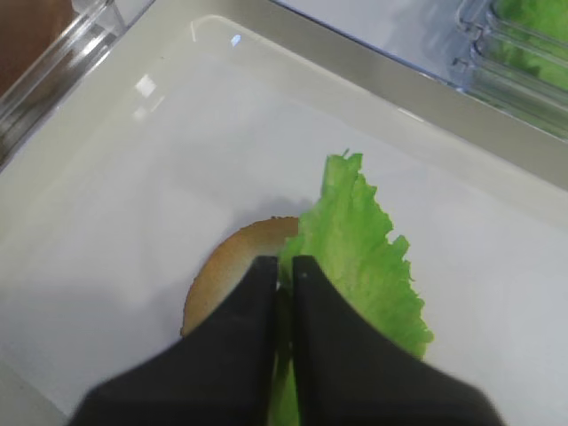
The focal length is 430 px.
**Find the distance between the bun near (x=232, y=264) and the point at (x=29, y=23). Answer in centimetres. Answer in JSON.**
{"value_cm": 18}

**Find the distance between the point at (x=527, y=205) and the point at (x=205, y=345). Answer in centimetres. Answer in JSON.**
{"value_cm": 20}

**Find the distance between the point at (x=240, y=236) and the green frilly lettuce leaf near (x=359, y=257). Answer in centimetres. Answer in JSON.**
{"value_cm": 8}

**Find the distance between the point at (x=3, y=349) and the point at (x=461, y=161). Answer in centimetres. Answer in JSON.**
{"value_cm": 25}

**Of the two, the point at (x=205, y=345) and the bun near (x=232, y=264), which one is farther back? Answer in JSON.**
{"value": "bun near (x=232, y=264)"}

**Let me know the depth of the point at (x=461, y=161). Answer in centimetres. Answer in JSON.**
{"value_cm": 23}

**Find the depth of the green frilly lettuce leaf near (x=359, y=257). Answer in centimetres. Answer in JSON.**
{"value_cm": 15}

